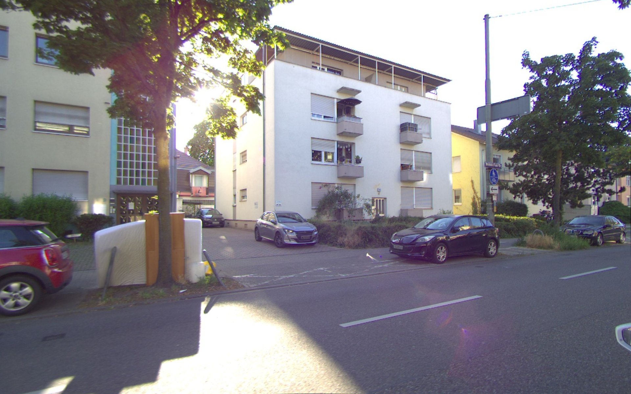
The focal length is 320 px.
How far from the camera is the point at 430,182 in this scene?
1054 inches

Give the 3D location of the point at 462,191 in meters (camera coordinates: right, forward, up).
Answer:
(14.06, 31.44, 0.76)

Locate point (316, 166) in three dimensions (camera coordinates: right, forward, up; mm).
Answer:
(-111, 21116, 2029)

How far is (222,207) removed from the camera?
29.5 metres

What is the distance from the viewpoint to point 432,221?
36.4 ft

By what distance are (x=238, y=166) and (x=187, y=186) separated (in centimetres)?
1431

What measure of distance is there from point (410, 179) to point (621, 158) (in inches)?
542

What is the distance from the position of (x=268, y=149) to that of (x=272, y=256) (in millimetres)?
10572

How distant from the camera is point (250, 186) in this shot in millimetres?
22898

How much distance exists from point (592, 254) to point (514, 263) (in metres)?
3.82

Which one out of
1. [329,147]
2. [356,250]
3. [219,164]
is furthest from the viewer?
[219,164]

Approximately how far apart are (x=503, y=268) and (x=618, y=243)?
36.0ft

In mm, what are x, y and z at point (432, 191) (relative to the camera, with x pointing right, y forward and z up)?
(9533, 26849, 658)

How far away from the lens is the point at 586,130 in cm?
1344

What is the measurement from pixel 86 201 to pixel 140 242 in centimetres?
994

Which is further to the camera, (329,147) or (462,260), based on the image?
(329,147)

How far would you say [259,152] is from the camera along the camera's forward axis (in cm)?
2139

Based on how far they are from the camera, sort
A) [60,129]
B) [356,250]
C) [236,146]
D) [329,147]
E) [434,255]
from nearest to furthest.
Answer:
[434,255] → [356,250] → [60,129] → [329,147] → [236,146]

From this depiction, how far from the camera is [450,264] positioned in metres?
9.47

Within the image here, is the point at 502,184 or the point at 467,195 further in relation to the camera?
the point at 467,195

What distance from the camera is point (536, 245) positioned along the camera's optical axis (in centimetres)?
1390

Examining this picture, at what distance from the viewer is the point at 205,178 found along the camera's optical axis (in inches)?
1500

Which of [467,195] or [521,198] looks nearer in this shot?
[467,195]
